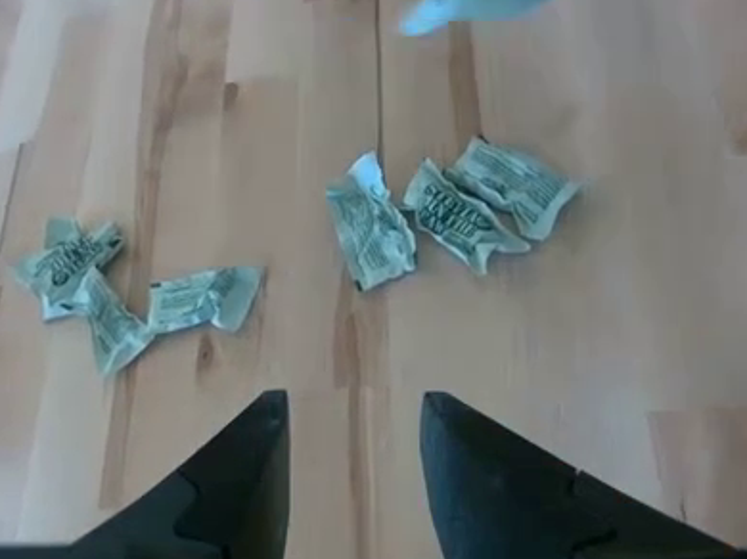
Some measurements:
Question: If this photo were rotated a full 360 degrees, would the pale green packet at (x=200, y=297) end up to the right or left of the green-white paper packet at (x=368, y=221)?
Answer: left

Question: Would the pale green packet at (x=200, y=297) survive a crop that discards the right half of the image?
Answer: yes

